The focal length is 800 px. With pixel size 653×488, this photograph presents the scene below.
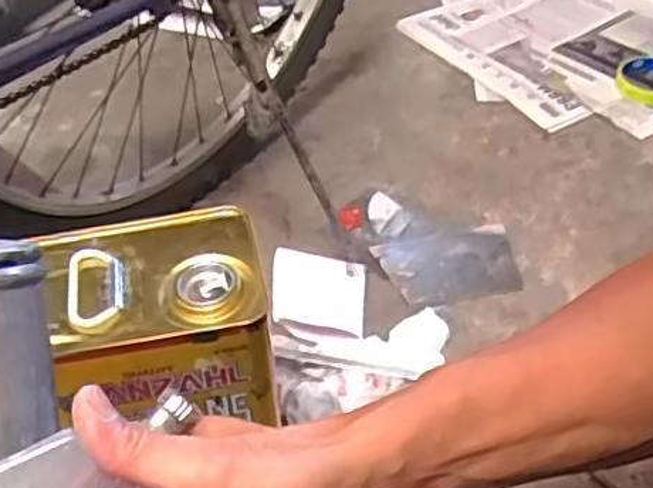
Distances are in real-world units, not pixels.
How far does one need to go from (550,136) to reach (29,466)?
0.841 meters

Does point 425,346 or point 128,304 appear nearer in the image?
point 128,304

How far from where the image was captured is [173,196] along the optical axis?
0.926 meters

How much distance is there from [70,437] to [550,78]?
0.926m

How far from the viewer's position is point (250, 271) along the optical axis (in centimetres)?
50.1

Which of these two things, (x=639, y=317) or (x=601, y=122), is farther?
(x=601, y=122)

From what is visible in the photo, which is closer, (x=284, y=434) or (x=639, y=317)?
(x=284, y=434)

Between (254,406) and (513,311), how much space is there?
37.5 centimetres

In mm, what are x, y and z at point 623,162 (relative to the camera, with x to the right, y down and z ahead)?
(337, -91, 967)

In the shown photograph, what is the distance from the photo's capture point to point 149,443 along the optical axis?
0.291 meters

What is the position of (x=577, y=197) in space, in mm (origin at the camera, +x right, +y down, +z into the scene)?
(275, -49, 928)

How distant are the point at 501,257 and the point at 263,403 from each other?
16.24 inches

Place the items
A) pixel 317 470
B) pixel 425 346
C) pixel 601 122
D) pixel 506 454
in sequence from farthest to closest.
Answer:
1. pixel 601 122
2. pixel 425 346
3. pixel 506 454
4. pixel 317 470

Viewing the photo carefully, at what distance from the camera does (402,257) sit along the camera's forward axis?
33.89 inches

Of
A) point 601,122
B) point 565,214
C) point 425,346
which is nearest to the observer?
point 425,346

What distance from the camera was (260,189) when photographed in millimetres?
969

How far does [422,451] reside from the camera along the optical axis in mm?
330

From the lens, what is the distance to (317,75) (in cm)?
110.9

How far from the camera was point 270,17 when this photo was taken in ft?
3.916

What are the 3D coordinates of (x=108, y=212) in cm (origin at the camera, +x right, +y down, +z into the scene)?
(-23.0, -3.4, 83.3)

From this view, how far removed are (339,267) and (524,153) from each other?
296 millimetres

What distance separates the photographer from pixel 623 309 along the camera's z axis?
0.363 metres

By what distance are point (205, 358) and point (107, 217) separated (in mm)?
395
